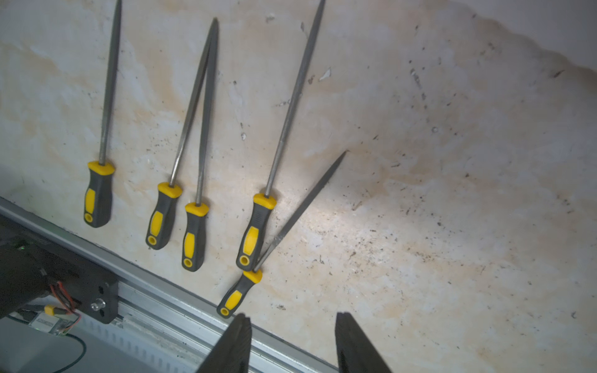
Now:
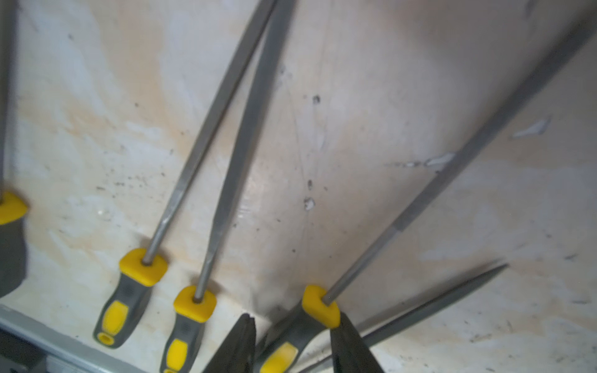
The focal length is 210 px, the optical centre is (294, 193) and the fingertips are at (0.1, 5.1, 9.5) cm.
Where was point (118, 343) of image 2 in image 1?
[158, 245]
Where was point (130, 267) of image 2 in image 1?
[162, 186]
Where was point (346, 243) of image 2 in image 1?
[266, 155]
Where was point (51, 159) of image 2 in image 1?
[126, 138]
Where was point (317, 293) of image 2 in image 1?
[260, 192]
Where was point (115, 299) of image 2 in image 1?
[156, 210]
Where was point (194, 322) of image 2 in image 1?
[197, 216]
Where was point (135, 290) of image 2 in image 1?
[166, 202]
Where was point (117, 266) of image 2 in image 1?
[157, 198]
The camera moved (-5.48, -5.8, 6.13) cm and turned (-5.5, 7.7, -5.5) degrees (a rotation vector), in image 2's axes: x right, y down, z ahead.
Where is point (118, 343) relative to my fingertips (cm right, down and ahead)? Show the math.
In image 1: (158, 245)
Lens distortion: small
Corrected for the turn = (158, 245) rotated by (5.5, -7.7, 5.5) degrees = (113, 213)
Disparity in y = 213 - 343 = -130 px
Pixels from centre = 213 - 193 = 20 px
Depth = (focal length * move down - pixels from centre * move ahead) / disparity = (210 * (-5.8) - 20 * 6.13) / (-130) = (-1218 - 122.6) / (-130) = -1340.6 / (-130) = 10.3 cm
Right of the camera ~ -8.7 cm
Down from the camera ~ 6.9 cm
Offset = (right, down, depth) - fingertips = (-8.7, 6.9, 10.3) - (0.1, 5.1, 9.5) = (-8.8, 1.8, 0.8) cm
Between the fingers? no
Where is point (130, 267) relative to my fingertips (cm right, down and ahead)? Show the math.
In image 1: (162, 186)
Lens distortion: small
Corrected for the turn = (162, 186) rotated by (5.5, -7.7, 5.5) degrees = (119, 148)
Disparity in y = 148 - 267 = -119 px
Pixels from centre = 148 - 193 = -45 px
Depth = (focal length * move down - pixels from centre * move ahead) / disparity = (210 * (-5.8) - (-45) * 6.13) / (-119) = (-1218 - (-275.85)) / (-119) = -942.15 / (-119) = 7.9 cm
Right of the camera ~ -6.2 cm
Down from the camera ~ 2.6 cm
Offset = (right, down, depth) - fingertips = (-6.2, 2.6, 7.9) - (0.1, 5.1, 9.5) = (-6.3, -2.5, -1.6) cm
Between the fingers? no
